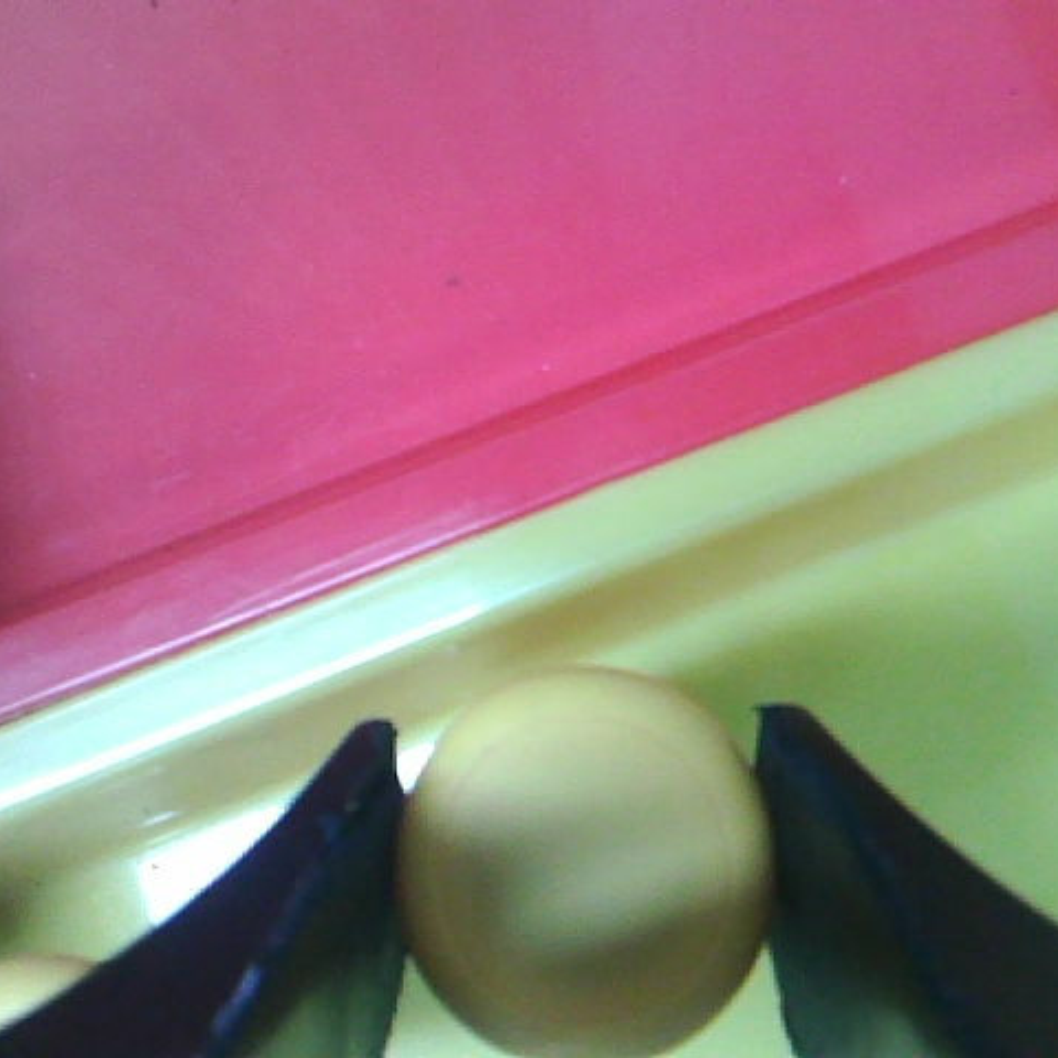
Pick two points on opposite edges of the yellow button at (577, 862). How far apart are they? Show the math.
Real size ≈ 2.9 cm
Endpoints: (400, 862), (772, 862)
Apparent size = 772 - 400 = 372 px
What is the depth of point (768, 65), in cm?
21.4
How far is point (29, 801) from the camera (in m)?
0.17
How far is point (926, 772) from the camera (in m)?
0.19
